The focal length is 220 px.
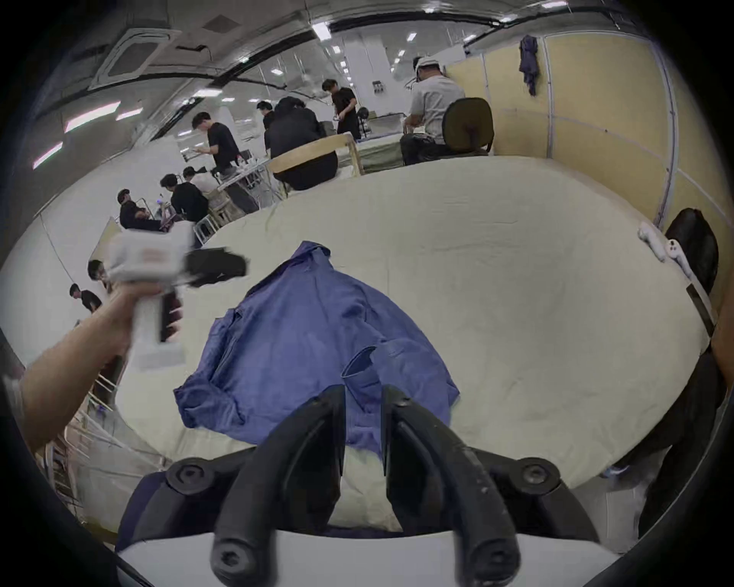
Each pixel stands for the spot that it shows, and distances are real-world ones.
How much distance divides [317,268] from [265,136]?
4.585 ft

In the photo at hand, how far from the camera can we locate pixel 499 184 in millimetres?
569

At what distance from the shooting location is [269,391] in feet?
0.919

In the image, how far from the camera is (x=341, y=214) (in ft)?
2.125

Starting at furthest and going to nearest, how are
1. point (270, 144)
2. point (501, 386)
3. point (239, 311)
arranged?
point (270, 144), point (239, 311), point (501, 386)

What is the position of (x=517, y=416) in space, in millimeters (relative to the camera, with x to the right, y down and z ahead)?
(170, 138, 181)

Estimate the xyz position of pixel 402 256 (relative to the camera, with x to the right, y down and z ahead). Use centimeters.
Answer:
(7.0, -7.5, 42.1)

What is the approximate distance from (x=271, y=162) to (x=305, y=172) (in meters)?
0.213

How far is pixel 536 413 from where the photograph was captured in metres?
0.173

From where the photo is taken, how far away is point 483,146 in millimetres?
1129

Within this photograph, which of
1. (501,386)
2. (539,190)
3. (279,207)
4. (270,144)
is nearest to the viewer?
(501,386)

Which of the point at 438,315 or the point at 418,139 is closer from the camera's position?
the point at 438,315

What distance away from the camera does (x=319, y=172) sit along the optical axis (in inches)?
45.69

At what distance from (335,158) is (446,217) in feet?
3.362

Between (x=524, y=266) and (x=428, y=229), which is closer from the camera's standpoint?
(x=524, y=266)

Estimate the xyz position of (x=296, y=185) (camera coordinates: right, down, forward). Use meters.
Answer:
(-0.443, -0.683, 1.205)

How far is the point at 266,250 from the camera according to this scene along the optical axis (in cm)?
62.1

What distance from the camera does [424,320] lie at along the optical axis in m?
0.308

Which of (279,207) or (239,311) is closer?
(239,311)

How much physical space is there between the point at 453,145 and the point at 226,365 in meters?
1.584

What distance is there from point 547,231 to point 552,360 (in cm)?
31.9

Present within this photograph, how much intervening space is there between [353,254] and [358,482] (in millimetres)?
414

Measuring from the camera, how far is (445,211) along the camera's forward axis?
1.659 ft
